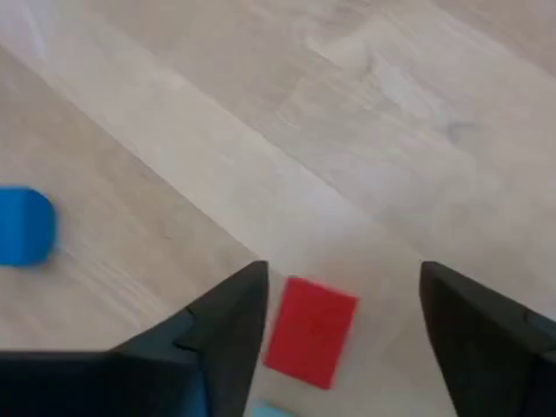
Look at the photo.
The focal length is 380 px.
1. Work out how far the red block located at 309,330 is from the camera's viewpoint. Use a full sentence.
In this image, the depth of the red block located at 309,330 is roughly 147 millimetres.
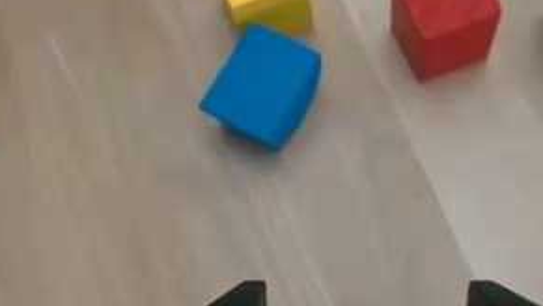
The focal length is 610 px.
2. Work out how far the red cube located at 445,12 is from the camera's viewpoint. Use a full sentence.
In this image, the depth of the red cube located at 445,12 is roughly 207 millimetres.
